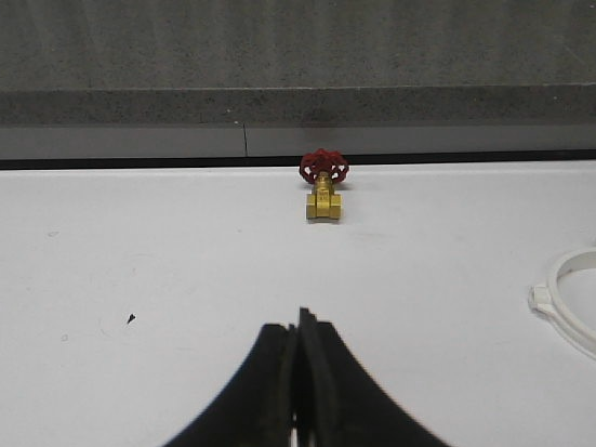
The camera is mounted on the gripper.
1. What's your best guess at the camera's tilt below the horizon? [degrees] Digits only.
39
